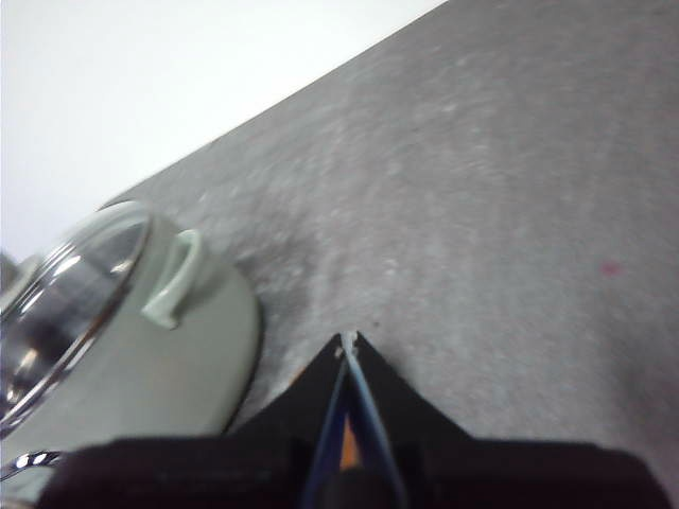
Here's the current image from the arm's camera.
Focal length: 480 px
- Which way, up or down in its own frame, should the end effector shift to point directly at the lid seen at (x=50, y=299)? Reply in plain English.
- The gripper should go down.
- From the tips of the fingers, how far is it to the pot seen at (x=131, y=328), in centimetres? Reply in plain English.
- roughly 22.1 centimetres
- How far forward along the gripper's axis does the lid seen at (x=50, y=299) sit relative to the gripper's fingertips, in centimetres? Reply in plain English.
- Something like 23.9 centimetres.
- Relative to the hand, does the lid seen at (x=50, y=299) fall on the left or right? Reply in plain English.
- Pretty sure it's left.
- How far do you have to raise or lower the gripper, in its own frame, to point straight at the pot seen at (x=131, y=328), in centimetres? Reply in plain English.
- The gripper should go 8.2 centimetres down.
